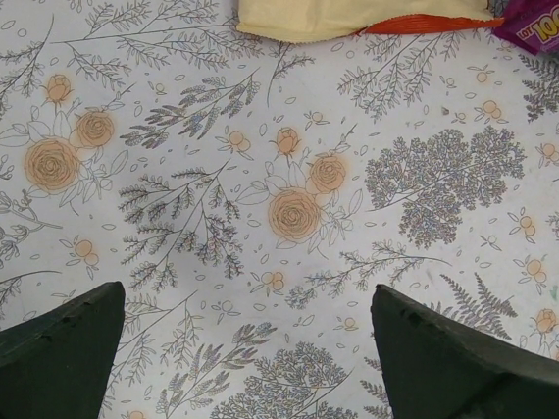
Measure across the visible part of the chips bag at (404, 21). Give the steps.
Physical size ≈ 19.5 cm
Edges: (239, 21), (501, 21)
Apparent size = 501 − 239 = 262 px
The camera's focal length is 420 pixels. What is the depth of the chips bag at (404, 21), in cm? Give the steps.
Depth = focal length × physical size / apparent size = 420 × 19.5 / 262 = 31.3 cm
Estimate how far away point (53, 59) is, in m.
0.306
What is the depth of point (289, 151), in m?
0.319
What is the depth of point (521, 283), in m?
0.333
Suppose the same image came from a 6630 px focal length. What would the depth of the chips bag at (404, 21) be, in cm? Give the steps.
Depth = focal length × physical size / apparent size = 6630 × 19.5 / 262 = 493.5 cm
